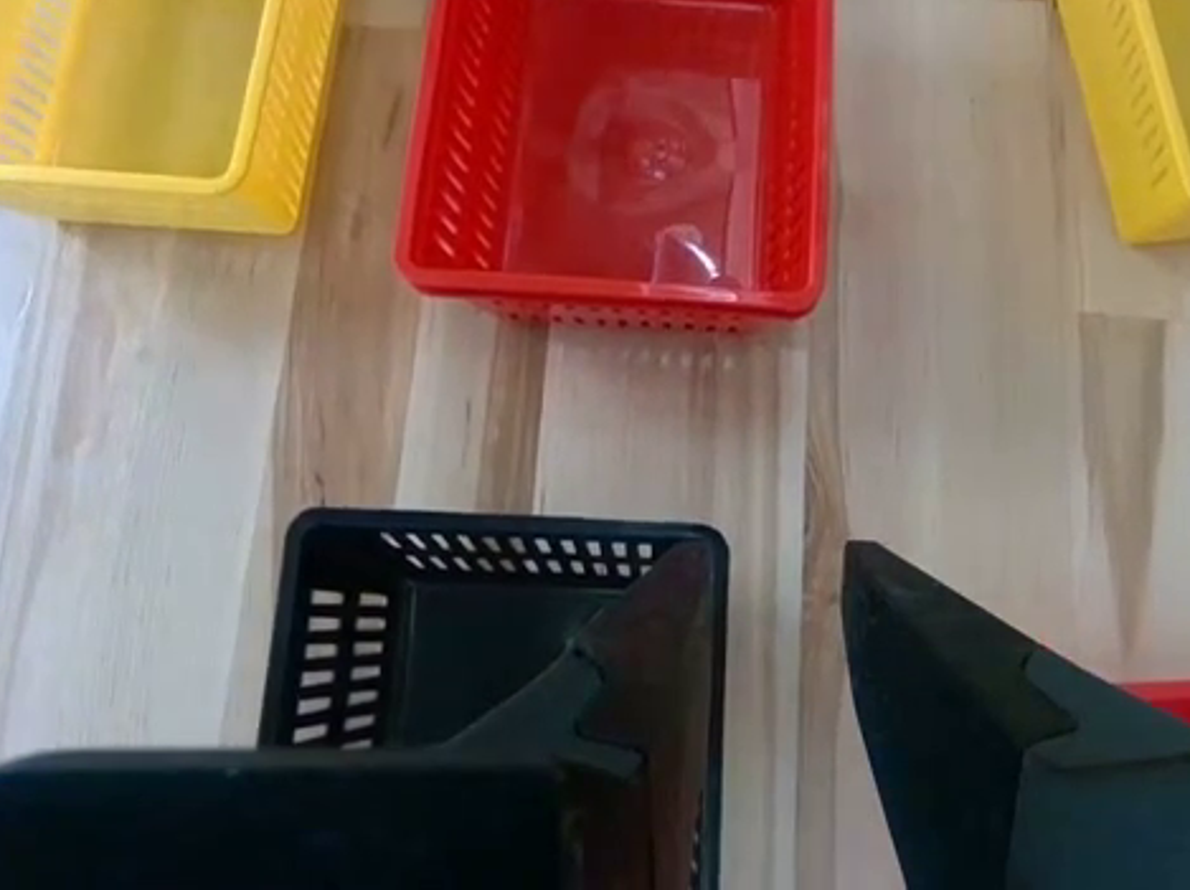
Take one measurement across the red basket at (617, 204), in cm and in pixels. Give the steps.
Actual size ~ 11.4 cm
Edge pixels: (412, 153), (828, 153)
Apparent size = 828 - 412 = 416 px
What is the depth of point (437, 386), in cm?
27.6
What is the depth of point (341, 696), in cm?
23.0
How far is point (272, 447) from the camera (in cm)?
27.0
